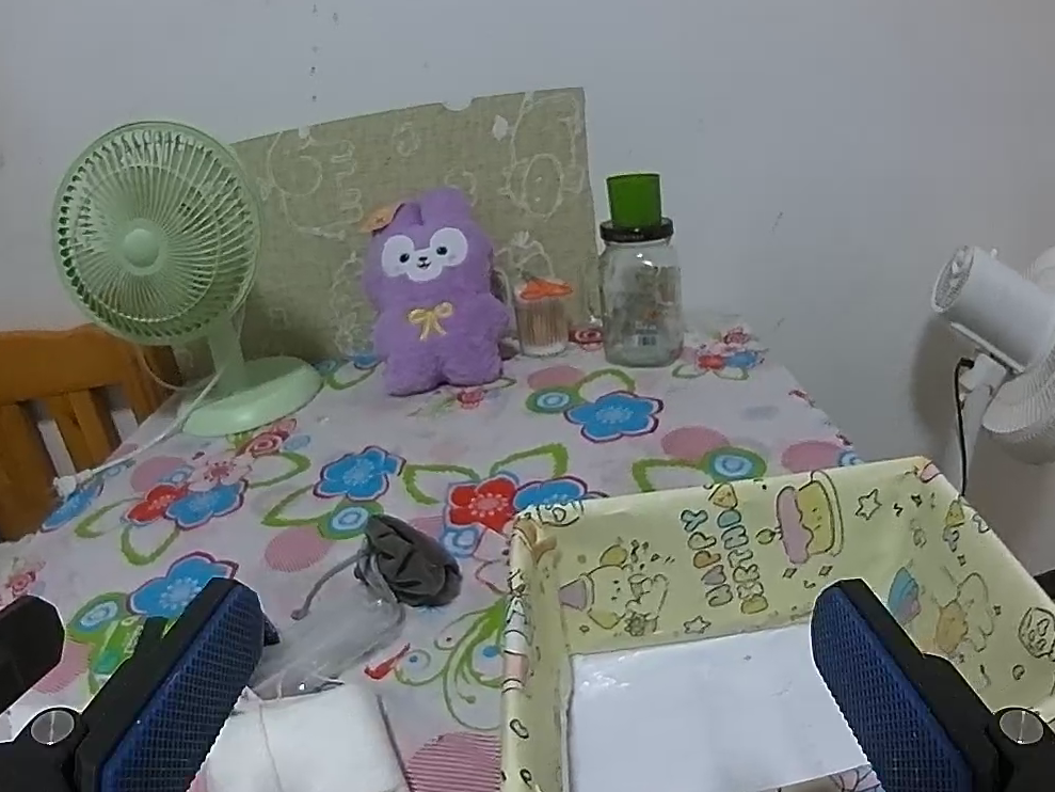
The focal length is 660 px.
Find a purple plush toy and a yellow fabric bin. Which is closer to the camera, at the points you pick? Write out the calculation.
Purple plush toy: pixel (438, 332), depth ~ 64.2 cm
Yellow fabric bin: pixel (735, 558), depth ~ 28.3 cm
Comparison: 28.3 < 64.2
Closer: yellow fabric bin
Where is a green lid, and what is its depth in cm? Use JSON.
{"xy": [635, 196], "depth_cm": 59.7}
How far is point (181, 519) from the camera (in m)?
0.481
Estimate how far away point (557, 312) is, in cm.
69.9
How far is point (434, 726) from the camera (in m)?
0.288
